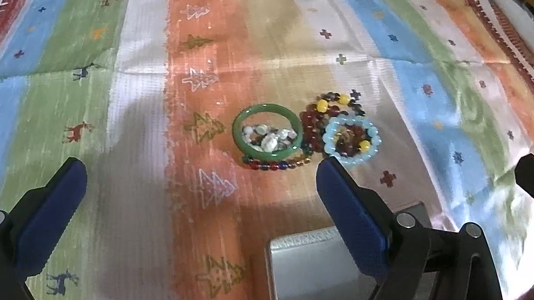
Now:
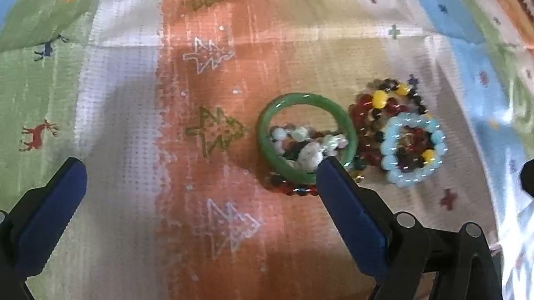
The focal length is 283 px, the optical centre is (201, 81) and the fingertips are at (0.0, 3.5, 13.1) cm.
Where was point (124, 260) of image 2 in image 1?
[141, 209]
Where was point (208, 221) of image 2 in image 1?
[200, 183]
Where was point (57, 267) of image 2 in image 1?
[90, 219]
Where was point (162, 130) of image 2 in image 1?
[168, 127]
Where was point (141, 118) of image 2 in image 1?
[154, 119]
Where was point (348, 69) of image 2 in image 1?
[300, 87]
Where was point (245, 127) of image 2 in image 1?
[225, 126]
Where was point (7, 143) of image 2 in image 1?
[52, 138]
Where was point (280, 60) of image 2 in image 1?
[250, 82]
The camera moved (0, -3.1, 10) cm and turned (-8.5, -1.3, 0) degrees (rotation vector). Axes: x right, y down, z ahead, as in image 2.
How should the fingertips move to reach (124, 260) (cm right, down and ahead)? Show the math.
Same point in image 1: (141, 209)
Lens distortion: too large to triangulate
Depth by eye ~ 14.4 cm
Right of the camera ~ -4.8 cm
Down from the camera ~ 11.0 cm
From the fingertips = (right, down, depth) - fingertips = (-4.8, 11.0, 14.4) - (0.0, 3.5, 13.1) = (-4.8, 7.5, 1.3) cm
Is that point where the fingertips would close? no
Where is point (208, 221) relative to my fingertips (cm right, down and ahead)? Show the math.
Same point in image 1: (200, 183)
Lens distortion: too large to triangulate
Depth by eye ~ 16.1 cm
Right of the camera ~ 0.4 cm
Down from the camera ~ 8.7 cm
From the fingertips = (right, down, depth) - fingertips = (0.4, 8.7, 16.1) - (0.0, 3.5, 13.1) = (0.4, 5.2, 3.0) cm
Is that point where the fingertips would close? no
